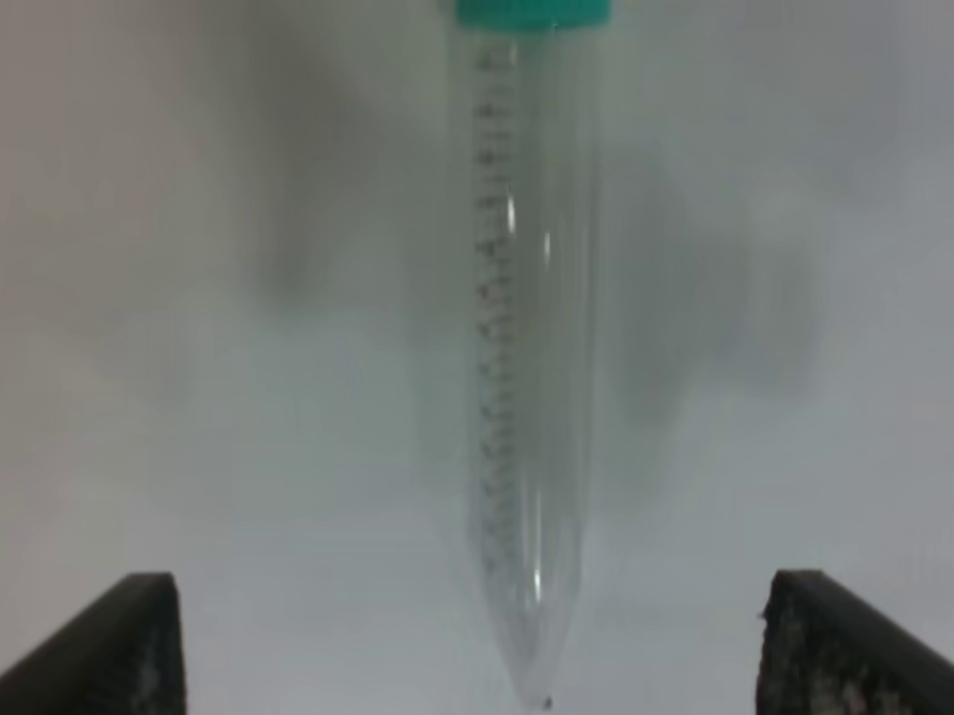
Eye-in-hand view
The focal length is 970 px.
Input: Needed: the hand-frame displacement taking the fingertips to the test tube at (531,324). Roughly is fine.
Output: right: 0 inches; up: 1 inch; forward: 2 inches
